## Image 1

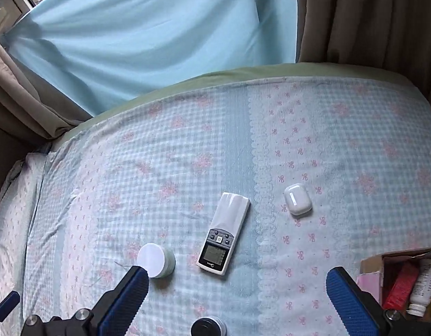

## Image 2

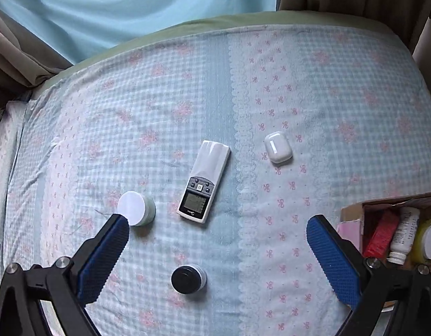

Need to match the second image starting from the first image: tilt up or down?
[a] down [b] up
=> [a] down
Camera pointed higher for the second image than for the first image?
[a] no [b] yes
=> [a] no
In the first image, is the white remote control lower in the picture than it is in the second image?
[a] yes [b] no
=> [a] yes
